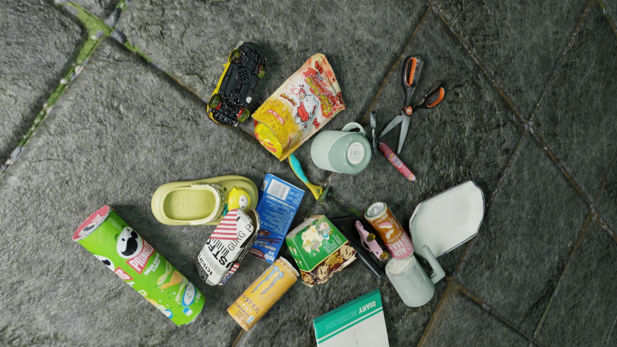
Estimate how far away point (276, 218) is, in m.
0.846
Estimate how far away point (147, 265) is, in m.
0.690
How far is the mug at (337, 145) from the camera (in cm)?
88.1
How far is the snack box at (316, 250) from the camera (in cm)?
87.6
